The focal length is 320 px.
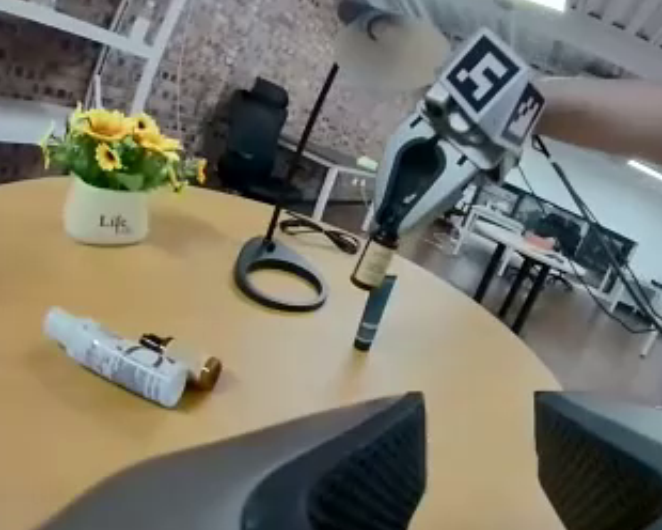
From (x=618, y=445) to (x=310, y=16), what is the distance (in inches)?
135.26

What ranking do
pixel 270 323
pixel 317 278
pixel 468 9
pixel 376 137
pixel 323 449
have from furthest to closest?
pixel 376 137 > pixel 468 9 > pixel 317 278 > pixel 270 323 > pixel 323 449

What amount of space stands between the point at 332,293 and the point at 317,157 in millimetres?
2515

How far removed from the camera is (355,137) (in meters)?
4.28

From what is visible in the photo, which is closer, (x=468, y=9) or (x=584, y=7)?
(x=584, y=7)

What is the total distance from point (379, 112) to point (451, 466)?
479.4 centimetres

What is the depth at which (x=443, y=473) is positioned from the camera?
285mm

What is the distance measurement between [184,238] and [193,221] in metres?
0.08

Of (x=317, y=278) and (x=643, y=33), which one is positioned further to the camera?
(x=643, y=33)

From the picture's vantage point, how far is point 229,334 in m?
0.41

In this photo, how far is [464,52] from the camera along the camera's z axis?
0.728 ft

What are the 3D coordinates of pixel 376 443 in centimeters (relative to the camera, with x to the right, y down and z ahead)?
(1.0, 5.0, 8.8)

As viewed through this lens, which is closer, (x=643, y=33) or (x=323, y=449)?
(x=323, y=449)

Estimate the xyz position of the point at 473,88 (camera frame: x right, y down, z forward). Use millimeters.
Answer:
(105, -145, 222)

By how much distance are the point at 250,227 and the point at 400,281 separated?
346 millimetres

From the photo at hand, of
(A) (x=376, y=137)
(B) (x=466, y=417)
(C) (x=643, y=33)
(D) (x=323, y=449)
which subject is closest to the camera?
(D) (x=323, y=449)

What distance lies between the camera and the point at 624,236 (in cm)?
353.1

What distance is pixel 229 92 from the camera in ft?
8.23

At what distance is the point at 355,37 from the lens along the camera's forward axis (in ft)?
1.15

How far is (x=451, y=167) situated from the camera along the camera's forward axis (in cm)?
26.5

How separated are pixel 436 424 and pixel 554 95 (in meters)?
0.40

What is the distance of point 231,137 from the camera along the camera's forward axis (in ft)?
7.64

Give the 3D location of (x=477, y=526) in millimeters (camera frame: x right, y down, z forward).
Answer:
(103, 239, 231)
